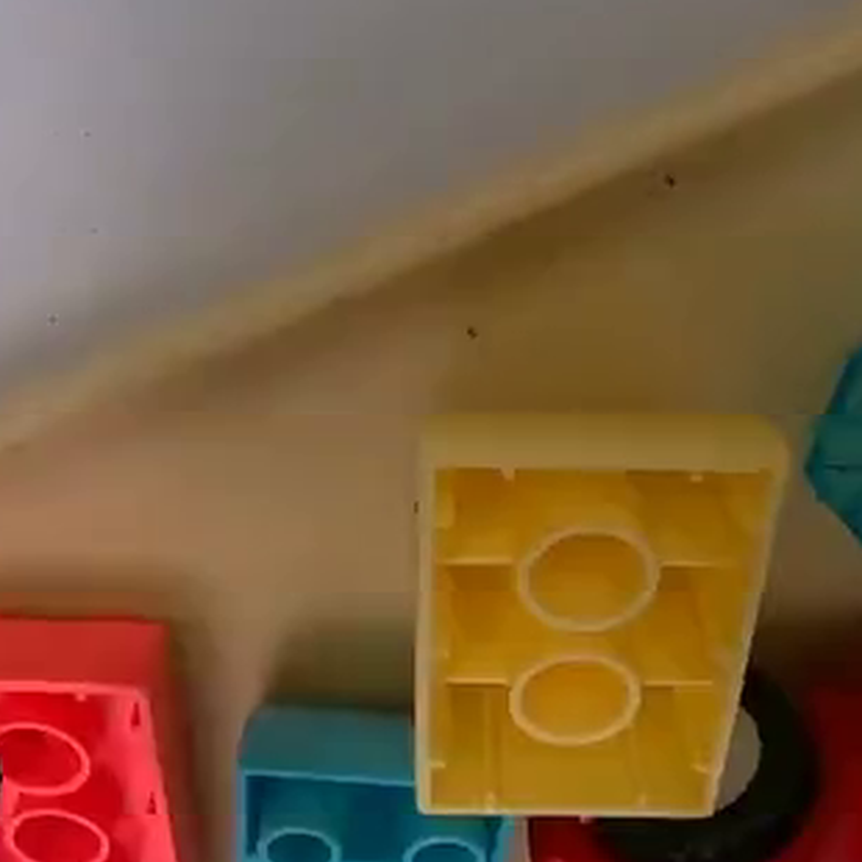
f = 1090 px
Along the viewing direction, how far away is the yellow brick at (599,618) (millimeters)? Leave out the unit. 105
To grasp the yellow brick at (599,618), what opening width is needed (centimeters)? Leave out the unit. 3
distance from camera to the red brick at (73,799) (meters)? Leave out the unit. 0.14
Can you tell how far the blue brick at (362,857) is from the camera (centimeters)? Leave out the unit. 13
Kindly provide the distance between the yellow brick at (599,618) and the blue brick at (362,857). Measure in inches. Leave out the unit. 2
